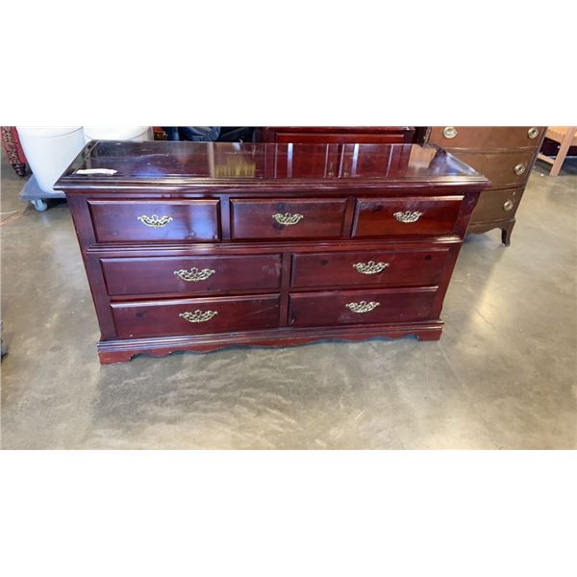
est. length of the wide bottom drawer at column 195, row 315 ... 0.66 m
the dresser foot at column 114, row 357 span ... 0.15 m
max dimension of the dresser drawer at column 190, row 273 ... 0.66 m
